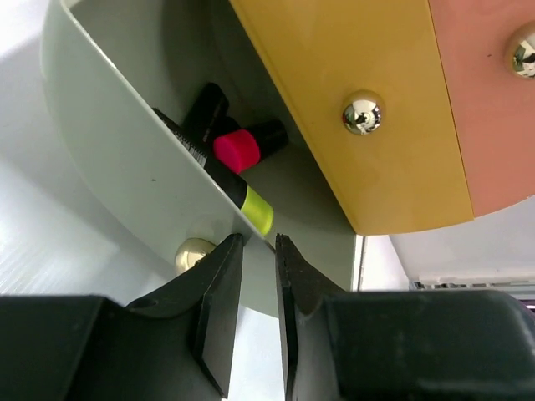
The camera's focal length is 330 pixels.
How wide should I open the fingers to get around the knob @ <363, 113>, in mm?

19

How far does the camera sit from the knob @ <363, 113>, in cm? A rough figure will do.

16

